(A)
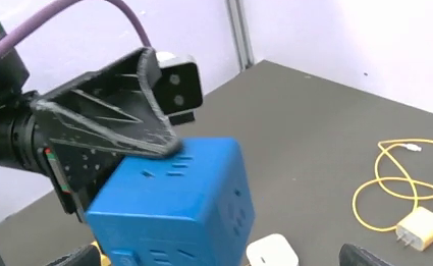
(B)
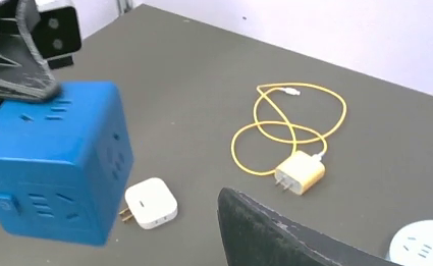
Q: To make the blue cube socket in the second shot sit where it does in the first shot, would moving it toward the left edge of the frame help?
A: no
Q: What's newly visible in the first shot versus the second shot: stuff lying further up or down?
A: up
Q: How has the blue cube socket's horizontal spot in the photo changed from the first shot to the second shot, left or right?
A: left
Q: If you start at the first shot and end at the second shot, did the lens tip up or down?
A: down
